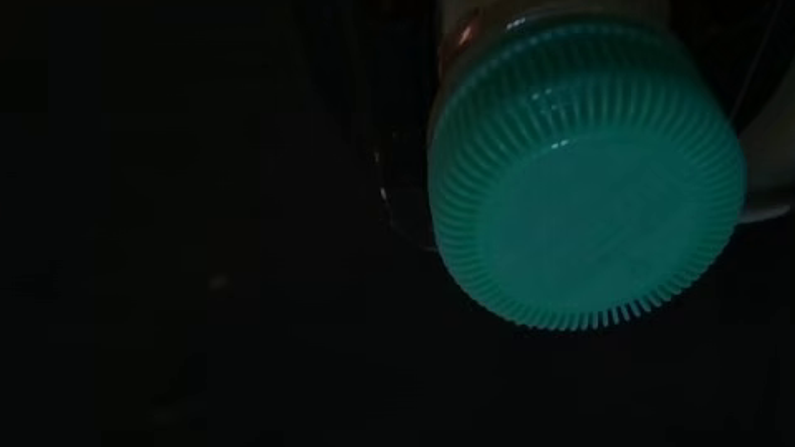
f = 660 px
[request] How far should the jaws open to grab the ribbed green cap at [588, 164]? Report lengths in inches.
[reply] Something like 1.3 in.
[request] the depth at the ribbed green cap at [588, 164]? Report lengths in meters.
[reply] Somewhere near 0.065 m.
